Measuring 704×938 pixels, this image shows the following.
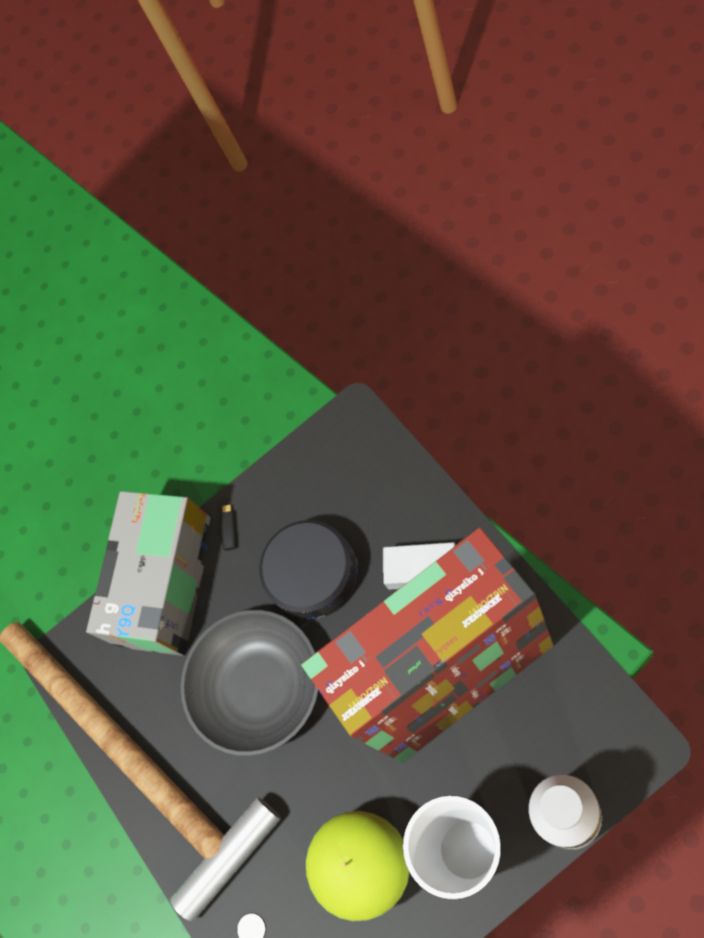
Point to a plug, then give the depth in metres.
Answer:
(228,528), 1.068 metres

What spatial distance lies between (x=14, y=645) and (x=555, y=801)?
20.71 inches

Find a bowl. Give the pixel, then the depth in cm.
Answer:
[248,682], 101.7 cm

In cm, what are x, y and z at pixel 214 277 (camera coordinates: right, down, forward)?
(-23.6, -32.9, 194.4)

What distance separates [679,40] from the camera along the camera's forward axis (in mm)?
1888

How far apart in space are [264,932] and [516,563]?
0.377 meters

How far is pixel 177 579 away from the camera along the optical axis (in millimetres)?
1013

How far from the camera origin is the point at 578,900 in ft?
4.859

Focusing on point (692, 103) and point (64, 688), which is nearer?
point (64, 688)

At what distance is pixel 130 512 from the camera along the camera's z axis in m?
1.027

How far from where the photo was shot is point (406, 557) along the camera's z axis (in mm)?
1003

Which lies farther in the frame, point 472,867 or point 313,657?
point 472,867

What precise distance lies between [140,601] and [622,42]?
4.583 ft

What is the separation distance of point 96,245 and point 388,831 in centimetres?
69.4

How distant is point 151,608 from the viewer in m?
0.991

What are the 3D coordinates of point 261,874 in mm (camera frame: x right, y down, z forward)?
(-77, 344, 961)

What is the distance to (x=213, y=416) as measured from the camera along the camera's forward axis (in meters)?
1.124

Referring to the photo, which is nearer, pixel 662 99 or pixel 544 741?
pixel 544 741

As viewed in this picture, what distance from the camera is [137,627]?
38.89 inches
